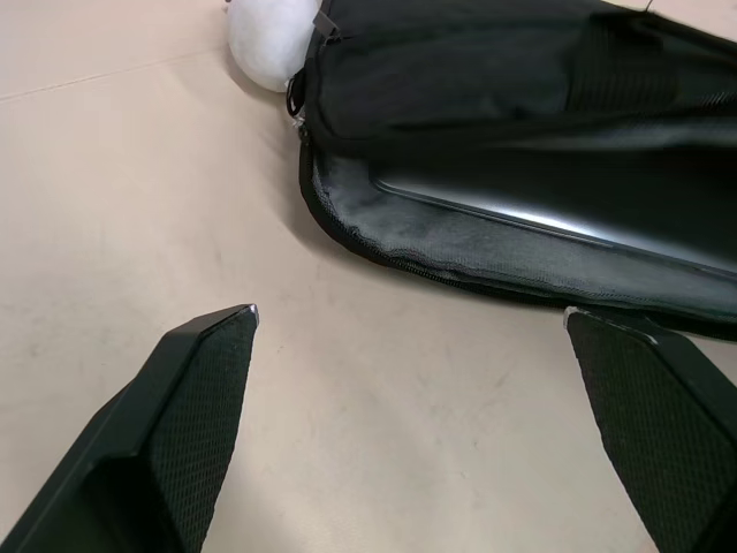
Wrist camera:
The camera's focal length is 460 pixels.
Question: What depth does the camera see pixel <537, 273> at (mm)? Tell me briefly.
Answer: Estimated at 215 mm.

Question: How far into the scene is pixel <401, 355>, counting from the camera (mm)? Tell me briefly.
Answer: 184 mm or so.

Question: Depth of pixel <498, 373> from the viewer (mm)? Tell me briefly.
Answer: Its depth is about 183 mm.

Question: depth of pixel <363, 142>
I need it in mm. Tell me briefly.
Answer: It's about 192 mm away.

Question: In terms of distance to the camera, which is greater: pixel <348, 287> or pixel <409, 478>? Tell me briefly.
Answer: It's pixel <348, 287>.

Question: Straight-line distance, pixel <401, 355> to pixel <348, 287> (mm)? Tell me briefly.
Answer: 39 mm

